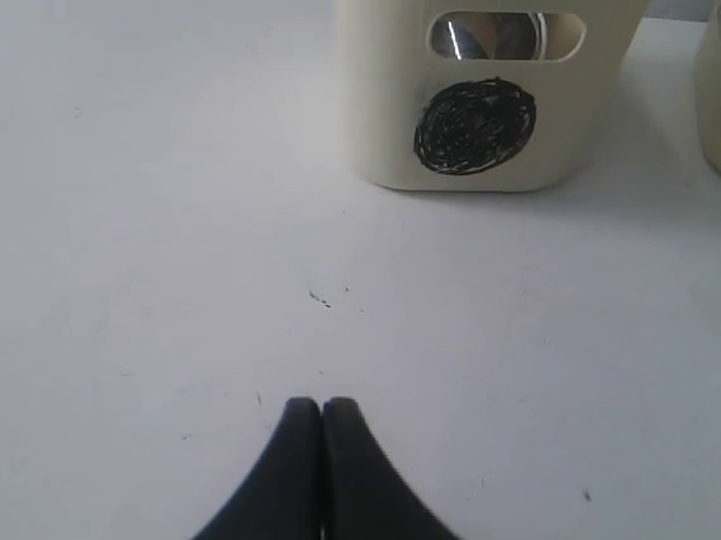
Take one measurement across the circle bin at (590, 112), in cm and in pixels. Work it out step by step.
Actual size ~ 13.9 cm
Opposite edges: (350, 95), (605, 95)
Size in pixels = 605 - 350 = 255 px
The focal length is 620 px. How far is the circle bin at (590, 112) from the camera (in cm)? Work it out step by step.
Distance from the camera = focal length * actual size / size in pixels = 620 * 13.9 / 255 = 33.8 cm
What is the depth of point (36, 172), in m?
0.397
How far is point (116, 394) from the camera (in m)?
0.271
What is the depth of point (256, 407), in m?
0.269
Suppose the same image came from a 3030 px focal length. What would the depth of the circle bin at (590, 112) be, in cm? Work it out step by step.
Distance from the camera = focal length * actual size / size in pixels = 3030 * 13.9 / 255 = 165.2 cm
